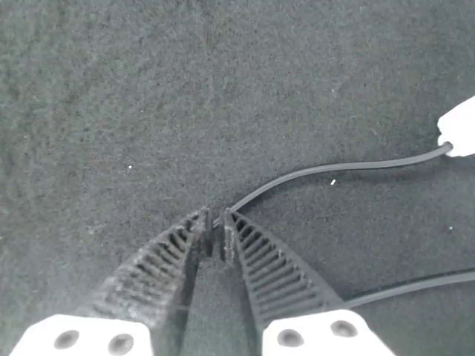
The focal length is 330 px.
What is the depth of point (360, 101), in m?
0.160
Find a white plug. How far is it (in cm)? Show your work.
Position in the image: (456, 125)
Opposite edges: (456, 106), (456, 156)
Size in pixels = 156 - 106 = 50 px
True size ≈ 2.3 cm
Distance = focal length · true size / size in pixels = 330 · 2.3 / 50 = 15.2 cm
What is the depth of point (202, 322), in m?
0.153
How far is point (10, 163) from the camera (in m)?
0.158
